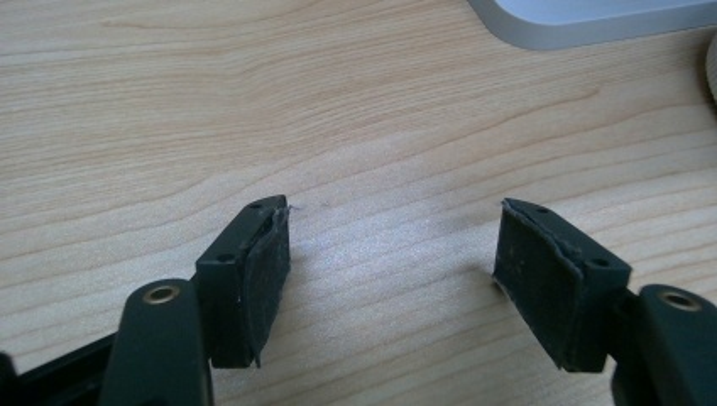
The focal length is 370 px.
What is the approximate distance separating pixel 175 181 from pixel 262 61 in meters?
0.064

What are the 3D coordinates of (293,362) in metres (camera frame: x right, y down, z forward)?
(-0.017, 0.042, 0.095)

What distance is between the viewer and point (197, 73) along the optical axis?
0.484 feet

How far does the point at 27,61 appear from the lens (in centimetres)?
14.7

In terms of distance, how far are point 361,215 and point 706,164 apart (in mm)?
128

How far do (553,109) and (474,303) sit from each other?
0.089 metres

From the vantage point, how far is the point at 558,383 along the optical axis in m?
0.095

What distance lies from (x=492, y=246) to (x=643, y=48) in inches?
5.19

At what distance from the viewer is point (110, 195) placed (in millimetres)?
118

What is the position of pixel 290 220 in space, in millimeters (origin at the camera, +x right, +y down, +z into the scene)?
(-22, 5, 116)

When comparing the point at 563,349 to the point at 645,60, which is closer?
the point at 563,349

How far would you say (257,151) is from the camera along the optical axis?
0.129 m

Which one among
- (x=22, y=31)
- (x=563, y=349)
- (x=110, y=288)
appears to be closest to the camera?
(x=563, y=349)

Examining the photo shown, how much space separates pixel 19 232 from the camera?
111 mm

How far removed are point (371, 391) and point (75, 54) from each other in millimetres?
172

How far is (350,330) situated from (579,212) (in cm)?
8.4

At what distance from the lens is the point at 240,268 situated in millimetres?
67

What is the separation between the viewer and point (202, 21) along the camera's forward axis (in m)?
0.164

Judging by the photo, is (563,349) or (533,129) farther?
(533,129)

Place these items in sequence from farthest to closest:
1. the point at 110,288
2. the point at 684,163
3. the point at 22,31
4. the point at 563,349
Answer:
the point at 22,31 > the point at 684,163 > the point at 110,288 > the point at 563,349

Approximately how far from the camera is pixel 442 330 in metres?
0.101

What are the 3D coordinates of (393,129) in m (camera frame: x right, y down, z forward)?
(0.013, -0.027, 0.136)

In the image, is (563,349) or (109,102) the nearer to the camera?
(563,349)

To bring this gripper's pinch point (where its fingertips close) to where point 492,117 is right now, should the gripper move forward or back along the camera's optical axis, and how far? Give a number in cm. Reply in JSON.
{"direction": "forward", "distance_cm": 2.7}

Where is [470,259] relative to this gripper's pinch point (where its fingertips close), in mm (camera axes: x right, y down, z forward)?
(25, 10, -2)

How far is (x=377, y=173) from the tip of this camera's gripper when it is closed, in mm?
22

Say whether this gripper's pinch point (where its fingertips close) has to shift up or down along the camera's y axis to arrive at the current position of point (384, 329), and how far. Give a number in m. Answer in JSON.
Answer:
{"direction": "down", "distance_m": 0.027}
